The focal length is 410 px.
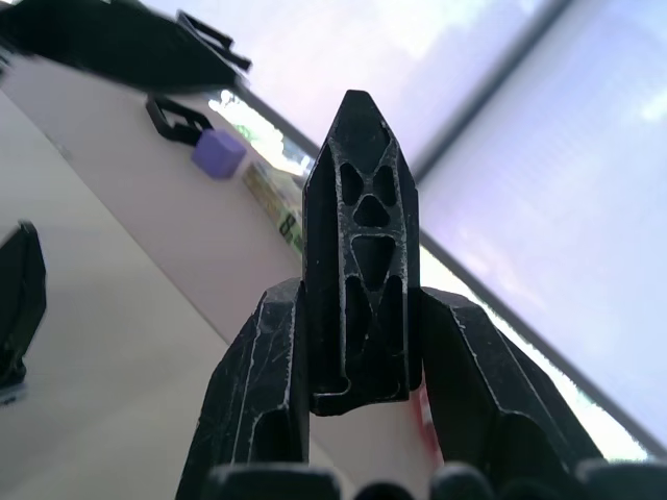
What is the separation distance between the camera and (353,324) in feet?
0.283

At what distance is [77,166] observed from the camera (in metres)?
0.387

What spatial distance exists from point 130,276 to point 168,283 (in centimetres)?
3.1

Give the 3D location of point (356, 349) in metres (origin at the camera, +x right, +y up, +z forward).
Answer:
(0.004, -0.021, 0.085)

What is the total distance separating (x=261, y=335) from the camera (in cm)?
7.1

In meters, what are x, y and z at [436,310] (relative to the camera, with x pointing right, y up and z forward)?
(0.020, -0.012, 0.082)

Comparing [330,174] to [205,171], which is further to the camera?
[205,171]

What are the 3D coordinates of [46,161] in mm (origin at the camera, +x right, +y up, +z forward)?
(-264, 79, 364)

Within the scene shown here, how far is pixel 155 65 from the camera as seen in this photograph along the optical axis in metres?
0.141

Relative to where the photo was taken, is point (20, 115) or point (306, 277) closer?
point (306, 277)

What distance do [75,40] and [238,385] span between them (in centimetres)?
13.7

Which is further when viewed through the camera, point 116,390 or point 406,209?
point 116,390

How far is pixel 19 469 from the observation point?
7.48 inches

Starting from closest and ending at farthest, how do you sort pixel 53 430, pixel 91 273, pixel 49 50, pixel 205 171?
pixel 49 50 < pixel 53 430 < pixel 91 273 < pixel 205 171

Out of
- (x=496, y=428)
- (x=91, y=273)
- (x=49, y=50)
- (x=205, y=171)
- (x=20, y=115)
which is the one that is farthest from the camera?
(x=205, y=171)

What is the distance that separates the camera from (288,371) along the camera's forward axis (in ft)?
0.207

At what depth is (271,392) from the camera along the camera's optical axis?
60 mm

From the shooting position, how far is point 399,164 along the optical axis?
3.75 inches

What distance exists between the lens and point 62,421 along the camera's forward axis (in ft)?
0.708

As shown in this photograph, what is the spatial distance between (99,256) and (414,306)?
31.1cm

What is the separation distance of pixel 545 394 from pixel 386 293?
35 millimetres
